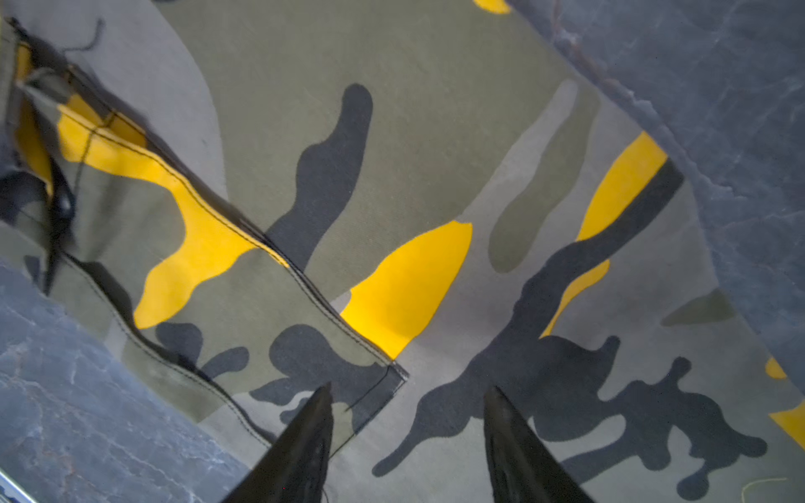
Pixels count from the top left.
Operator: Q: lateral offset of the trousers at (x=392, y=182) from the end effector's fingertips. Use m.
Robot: 0.004 metres left to line up with the trousers at (x=392, y=182).
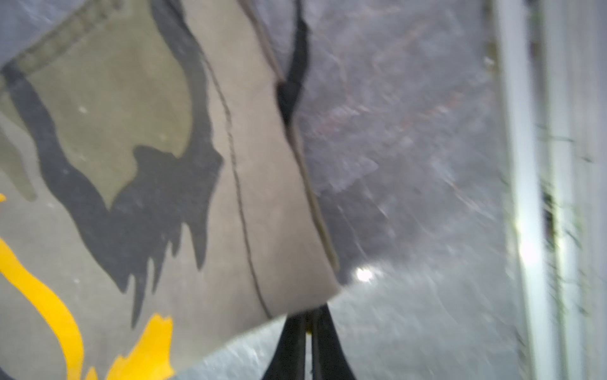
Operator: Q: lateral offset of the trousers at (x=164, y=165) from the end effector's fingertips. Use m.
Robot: 0.060 metres left to line up with the trousers at (x=164, y=165).
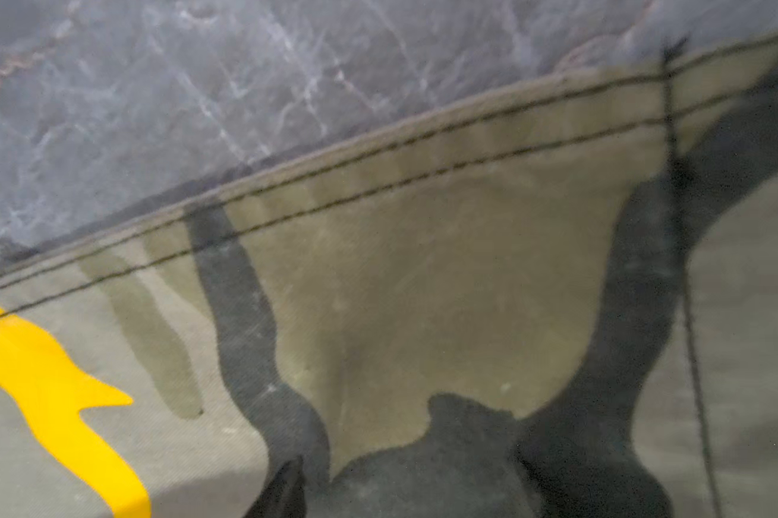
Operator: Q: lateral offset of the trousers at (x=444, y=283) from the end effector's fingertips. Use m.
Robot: 0.010 metres right to line up with the trousers at (x=444, y=283).
